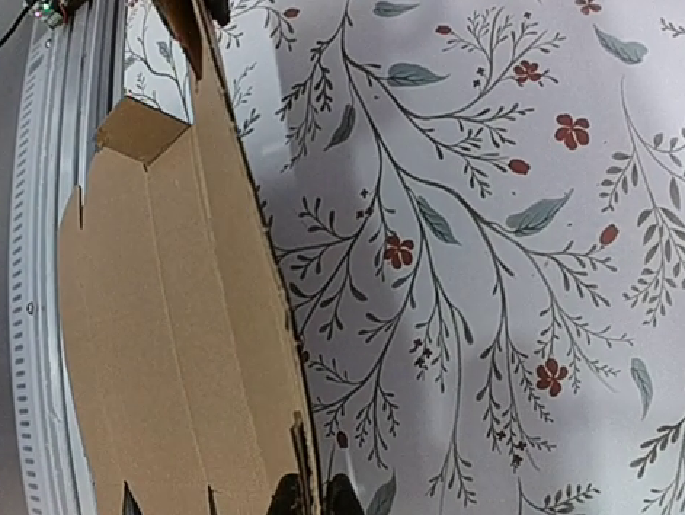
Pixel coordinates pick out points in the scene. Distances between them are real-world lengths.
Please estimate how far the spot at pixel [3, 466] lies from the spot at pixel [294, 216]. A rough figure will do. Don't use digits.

Fifteen inches.

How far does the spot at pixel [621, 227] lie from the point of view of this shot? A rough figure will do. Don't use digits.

Seven inches.

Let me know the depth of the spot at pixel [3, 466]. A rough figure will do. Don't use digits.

Fourteen inches.

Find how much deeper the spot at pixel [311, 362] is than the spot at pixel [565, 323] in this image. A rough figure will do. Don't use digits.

Two inches.

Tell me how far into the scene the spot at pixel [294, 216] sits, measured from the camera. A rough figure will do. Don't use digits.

Ten inches.

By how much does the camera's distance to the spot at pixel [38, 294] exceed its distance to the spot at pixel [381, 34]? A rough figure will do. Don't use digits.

Four inches.

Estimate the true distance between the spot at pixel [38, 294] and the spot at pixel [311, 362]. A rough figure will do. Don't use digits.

Ten inches.

